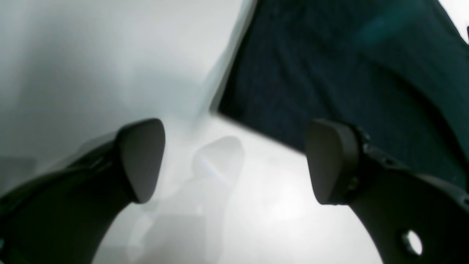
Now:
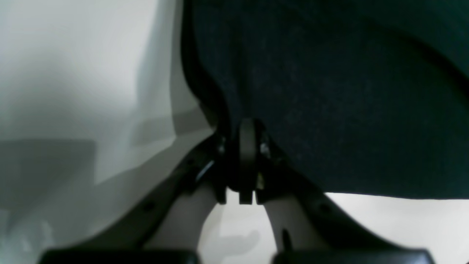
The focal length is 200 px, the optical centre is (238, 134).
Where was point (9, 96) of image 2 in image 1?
[108, 122]
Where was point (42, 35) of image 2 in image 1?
[141, 85]
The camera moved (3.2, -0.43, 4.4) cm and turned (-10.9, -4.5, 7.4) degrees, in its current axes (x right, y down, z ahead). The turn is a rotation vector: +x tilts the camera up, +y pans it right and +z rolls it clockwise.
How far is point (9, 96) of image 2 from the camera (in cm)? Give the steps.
In image 1: (108, 122)
Lens distortion: too large to triangulate
Depth by eye ≈ 9.4 cm
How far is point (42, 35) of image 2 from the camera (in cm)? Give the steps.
In image 1: (141, 85)
Lens distortion: too large to triangulate
Depth by eye ≈ 9.5 cm
